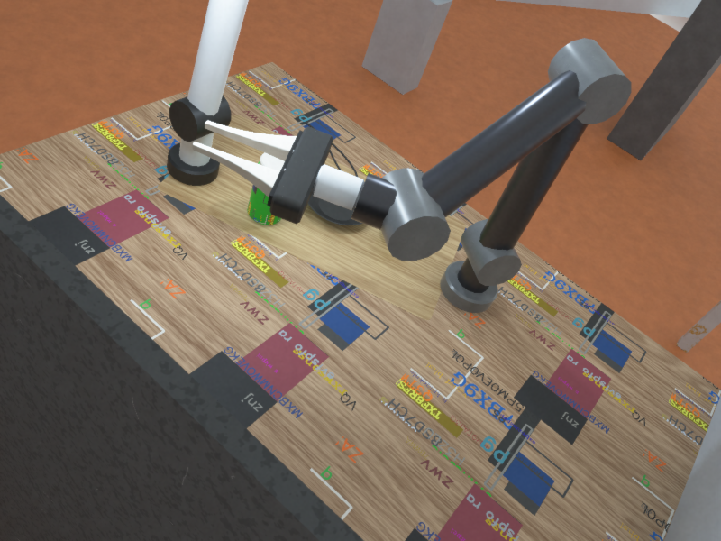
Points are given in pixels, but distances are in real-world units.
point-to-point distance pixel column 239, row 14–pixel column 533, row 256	78.4 centimeters.
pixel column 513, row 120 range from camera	87.9 centimeters.
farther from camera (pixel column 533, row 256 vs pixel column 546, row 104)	Pixel column 533, row 256.
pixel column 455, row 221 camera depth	141.9 centimeters.
